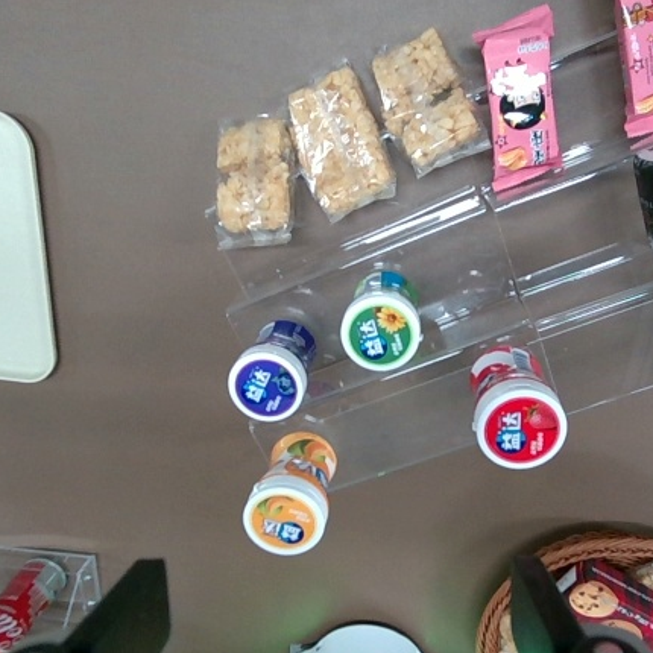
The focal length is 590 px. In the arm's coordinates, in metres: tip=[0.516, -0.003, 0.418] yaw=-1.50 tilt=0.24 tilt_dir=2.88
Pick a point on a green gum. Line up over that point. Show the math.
Green gum: at (381, 328)
Spot straight below the gripper: (398, 306)
Error right in the image ≈ -0.012 m
Error up in the image ≈ -0.015 m
Image right, in the arm's axes = (cos(yaw), sin(yaw)) = (cos(-1.50), sin(-1.50)) = (0.071, -0.997)
Image up, in the arm's axes = (-sin(yaw), cos(yaw)) = (0.997, 0.071)
Move = error right · image right + error up · image up = -0.012 · (0.071, -0.997) + (-0.015) · (0.997, 0.071) = (-0.016, 0.011) m
Target = tip + move = (0.516, -0.003) + (-0.016, 0.011) = (0.500, 0.008) m
Length of the move = √((-0.016)² + 0.011²) = 0.019 m
Lined up before the move (within 0.02 m)? 0.019 < 0.02, so yes
